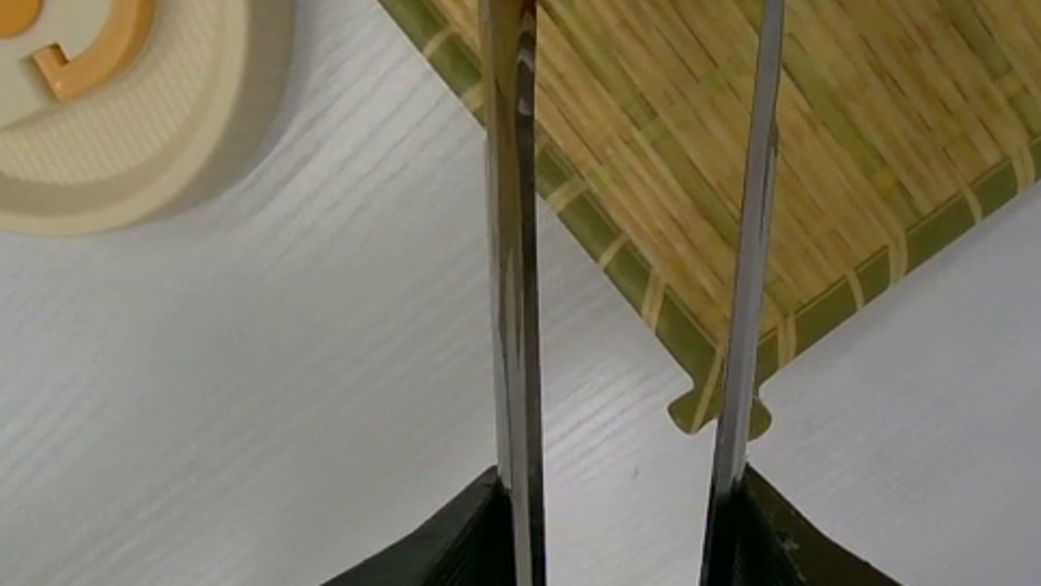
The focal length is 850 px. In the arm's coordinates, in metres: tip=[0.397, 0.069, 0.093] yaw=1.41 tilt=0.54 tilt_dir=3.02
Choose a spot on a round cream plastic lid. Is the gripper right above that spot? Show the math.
Round cream plastic lid: at (151, 132)
Going straight down, the gripper lands at: (627, 352)
Error right in the picture ~ -0.111 m
Error up in the picture ~ 0.055 m
Picture right, in the arm's axes = (cos(yaw), sin(yaw)) = (cos(1.41), sin(1.41)) = (0.160, 0.987)
Picture up, in the arm's axes = (-sin(yaw), cos(yaw)) = (-0.987, 0.160)
Move = error right * picture right + error up * picture up = -0.111 * (0.160, 0.987) + 0.055 * (-0.987, 0.160) = (-0.072, -0.101) m
New position = tip + move = (0.397, 0.069) + (-0.072, -0.101) = (0.325, -0.032) m
Distance to move = sqrt((-0.072)**2 + (-0.101)**2) = 0.124 m
Lined up (within 0.02 m)? 0.124 >= 0.02, so no
